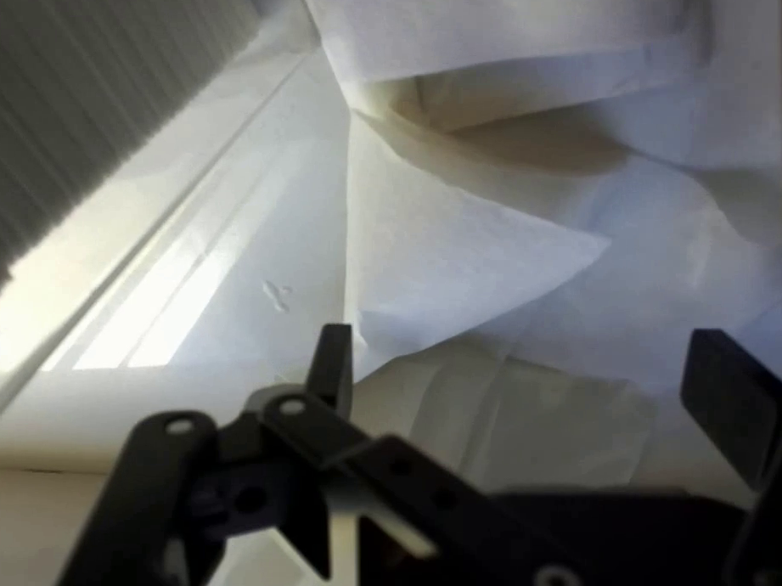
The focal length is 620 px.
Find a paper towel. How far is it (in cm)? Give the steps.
Location: (407, 24)
Edge pixels: (318, 28), (680, 28)
Size in pixels = 680 - 318 = 362 px
Actual size ≈ 8.5 cm
Distance = focal length × actual size / size in pixels = 620 × 8.5 / 362 = 14.6 cm
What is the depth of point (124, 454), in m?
0.101
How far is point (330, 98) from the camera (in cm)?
17.9
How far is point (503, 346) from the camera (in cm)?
22.5
